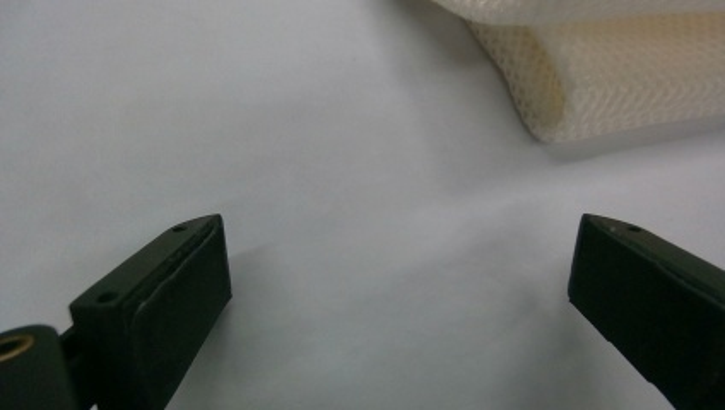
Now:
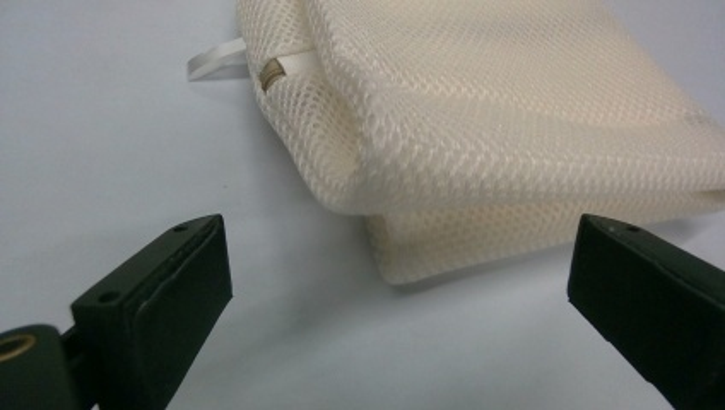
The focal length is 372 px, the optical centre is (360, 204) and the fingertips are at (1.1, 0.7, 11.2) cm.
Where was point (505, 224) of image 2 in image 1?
[694, 69]
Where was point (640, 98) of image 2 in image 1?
out of view
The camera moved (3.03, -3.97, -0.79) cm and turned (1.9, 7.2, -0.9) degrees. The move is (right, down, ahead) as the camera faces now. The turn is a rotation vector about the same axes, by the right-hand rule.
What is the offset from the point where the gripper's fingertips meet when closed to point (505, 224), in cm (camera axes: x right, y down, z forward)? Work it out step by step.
In image 1: (694, 69)
Lens distortion: small
Without the rotation = (694, 69) rotated by (-1.9, -7.2, 0.9) degrees = (617, 99)
Disparity in y = 99 − 224 = -125 px
Pixels from centre = 99 − 204 = -105 px
Depth = (focal length × move down − pixels from centre × move ahead) / disparity = (372 × (-3.97) − (-105) × (-0.79)) / (-125) = (-1476.84 − 82.95) / (-125) = -1559.79 / (-125) = 12.5 cm
Right of the camera = (x − centre x) × depth / focal length = (505 − 360) × 12.5 / 372 = 4.9 cm
Down from the camera = (y − centre y) × depth / focal length = (224 − 204) × 12.5 / 372 = 0.7 cm
From the fingertips = (right, down, depth) − fingertips = (4.9, 0.7, 12.5) − (1.1, 0.7, 11.2) = (3.8, 0.0, 1.3) cm
Between the fingers? maybe
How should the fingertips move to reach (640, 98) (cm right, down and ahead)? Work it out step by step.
In image 1: out of view, so can't triangulate
Depth ≈ 17.5 cm
Right of the camera ≈ 13.3 cm
Down from the camera ≈ -5.1 cm
From the fingertips = (right, down, depth) − fingertips = (13.3, -5.1, 17.5) − (1.1, 0.7, 11.2) = (12.2, -5.8, 6.3) cm
Between the fingers? no
